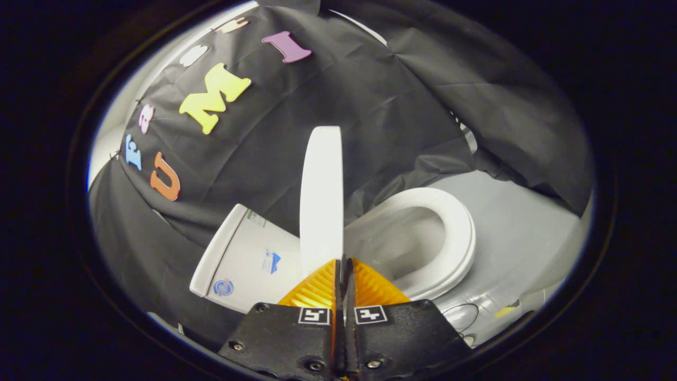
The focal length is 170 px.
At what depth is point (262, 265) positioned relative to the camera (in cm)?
37.7

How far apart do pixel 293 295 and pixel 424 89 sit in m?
1.04

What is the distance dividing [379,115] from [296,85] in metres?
0.53

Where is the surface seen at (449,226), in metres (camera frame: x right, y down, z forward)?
(0.228, 0.082, 0.309)

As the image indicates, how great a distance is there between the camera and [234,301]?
0.23m

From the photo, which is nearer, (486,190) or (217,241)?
(217,241)

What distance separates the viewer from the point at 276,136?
82.4cm

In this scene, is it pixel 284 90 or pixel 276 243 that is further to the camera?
pixel 284 90

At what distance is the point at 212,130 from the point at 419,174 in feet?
4.36

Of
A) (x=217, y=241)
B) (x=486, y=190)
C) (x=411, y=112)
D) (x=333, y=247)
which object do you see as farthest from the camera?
(x=411, y=112)

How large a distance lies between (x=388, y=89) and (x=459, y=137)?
541 millimetres

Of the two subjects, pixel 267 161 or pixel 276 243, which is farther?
pixel 267 161

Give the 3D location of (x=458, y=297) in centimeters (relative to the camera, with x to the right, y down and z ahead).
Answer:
(42.3, 44.0, 38.6)

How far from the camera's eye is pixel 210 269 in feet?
0.79

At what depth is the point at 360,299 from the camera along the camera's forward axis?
0.270 ft

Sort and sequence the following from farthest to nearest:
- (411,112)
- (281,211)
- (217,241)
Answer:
(281,211)
(411,112)
(217,241)

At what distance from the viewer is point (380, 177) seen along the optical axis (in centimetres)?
114.7

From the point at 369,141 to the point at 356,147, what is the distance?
97mm

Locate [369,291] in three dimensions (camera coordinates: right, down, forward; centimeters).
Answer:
(1.7, 7.2, 9.0)

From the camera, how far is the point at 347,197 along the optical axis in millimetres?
1197

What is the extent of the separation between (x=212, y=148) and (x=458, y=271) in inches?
45.76

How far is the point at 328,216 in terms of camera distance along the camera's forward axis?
5.43 inches

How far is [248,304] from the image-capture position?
0.25 m
